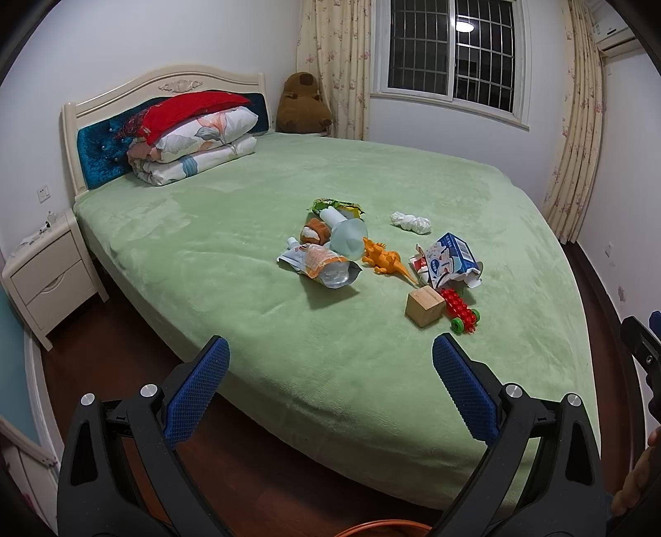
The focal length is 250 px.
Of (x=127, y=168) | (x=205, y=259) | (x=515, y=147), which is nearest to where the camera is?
(x=205, y=259)

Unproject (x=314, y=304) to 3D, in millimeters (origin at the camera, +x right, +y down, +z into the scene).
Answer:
(-24, 47, 339)

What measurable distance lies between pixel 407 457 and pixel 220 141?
139.8 cm

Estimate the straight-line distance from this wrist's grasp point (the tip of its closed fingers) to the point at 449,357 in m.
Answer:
0.06

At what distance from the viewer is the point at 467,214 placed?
0.62 metres

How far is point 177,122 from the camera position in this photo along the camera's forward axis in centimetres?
85.8

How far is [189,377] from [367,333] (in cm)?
24.2

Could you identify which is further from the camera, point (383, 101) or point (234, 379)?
point (383, 101)

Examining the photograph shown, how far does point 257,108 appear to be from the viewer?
179.8cm

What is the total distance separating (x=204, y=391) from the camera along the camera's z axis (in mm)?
83

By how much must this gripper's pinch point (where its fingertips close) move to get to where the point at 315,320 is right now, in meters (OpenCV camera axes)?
(-0.021, 0.029, 0.186)

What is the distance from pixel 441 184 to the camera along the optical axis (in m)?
0.85

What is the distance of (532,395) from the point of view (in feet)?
0.65

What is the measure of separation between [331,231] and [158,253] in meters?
0.36

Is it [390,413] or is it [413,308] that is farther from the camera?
[413,308]

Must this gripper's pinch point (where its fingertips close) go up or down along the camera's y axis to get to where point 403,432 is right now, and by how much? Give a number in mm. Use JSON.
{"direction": "down", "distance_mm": 124}

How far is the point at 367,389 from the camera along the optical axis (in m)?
0.24

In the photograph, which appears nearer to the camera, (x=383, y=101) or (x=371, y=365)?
(x=371, y=365)

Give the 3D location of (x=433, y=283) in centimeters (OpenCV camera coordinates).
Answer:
(13.9, 1.9, 33.2)

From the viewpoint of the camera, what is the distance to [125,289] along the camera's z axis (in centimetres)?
48.9

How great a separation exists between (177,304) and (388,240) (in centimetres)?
40.0

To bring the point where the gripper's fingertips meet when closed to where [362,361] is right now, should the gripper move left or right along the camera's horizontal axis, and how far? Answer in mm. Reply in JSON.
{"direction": "right", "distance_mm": 34}

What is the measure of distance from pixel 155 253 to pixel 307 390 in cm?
42.5

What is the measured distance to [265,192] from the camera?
2.409 feet

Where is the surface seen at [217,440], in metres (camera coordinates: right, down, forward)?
(-0.330, 0.494, 0.558)

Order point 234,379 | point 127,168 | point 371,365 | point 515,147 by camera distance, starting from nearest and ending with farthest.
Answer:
point 371,365
point 234,379
point 127,168
point 515,147

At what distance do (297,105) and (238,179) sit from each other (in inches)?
64.40
